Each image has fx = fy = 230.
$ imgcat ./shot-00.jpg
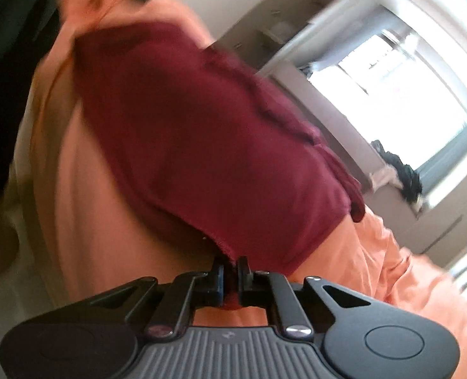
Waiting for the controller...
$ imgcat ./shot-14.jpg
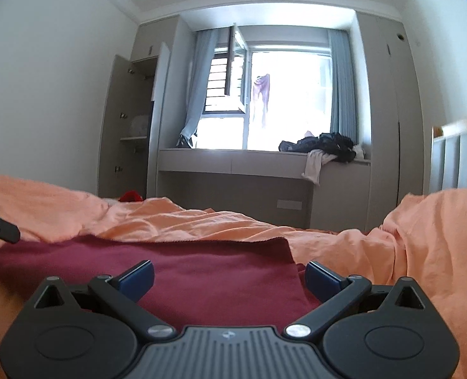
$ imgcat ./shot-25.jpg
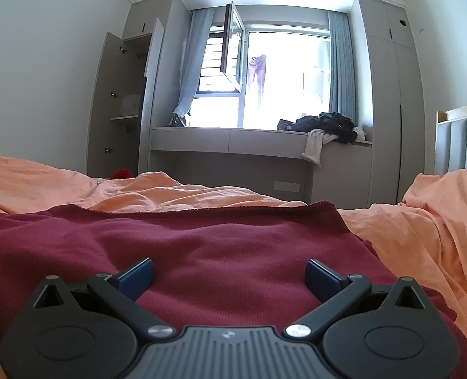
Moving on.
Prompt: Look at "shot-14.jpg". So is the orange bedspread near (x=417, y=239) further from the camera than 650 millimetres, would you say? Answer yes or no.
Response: No.

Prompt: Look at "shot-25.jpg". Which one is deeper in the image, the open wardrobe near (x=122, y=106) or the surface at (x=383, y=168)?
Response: open wardrobe near (x=122, y=106)

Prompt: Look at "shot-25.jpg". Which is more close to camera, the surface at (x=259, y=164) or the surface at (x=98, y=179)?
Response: surface at (x=98, y=179)

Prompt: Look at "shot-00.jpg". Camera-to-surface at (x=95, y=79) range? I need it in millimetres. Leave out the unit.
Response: 182

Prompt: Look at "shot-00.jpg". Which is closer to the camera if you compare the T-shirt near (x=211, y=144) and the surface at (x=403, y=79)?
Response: T-shirt near (x=211, y=144)

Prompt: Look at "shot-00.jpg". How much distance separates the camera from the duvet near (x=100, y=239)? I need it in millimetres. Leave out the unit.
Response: 132

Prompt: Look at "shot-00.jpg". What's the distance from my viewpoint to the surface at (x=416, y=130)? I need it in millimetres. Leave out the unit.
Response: 2023

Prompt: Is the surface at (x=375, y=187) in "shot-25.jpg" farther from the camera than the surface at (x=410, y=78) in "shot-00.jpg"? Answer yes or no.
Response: No.

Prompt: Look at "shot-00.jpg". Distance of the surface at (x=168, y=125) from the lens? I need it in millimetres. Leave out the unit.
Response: 187

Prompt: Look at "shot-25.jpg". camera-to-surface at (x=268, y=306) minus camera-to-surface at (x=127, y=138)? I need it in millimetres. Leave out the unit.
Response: -2134

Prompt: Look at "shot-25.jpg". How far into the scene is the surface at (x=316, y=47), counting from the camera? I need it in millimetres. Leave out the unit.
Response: 2294

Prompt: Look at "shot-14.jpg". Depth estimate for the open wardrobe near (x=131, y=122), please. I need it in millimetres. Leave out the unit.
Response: 2248

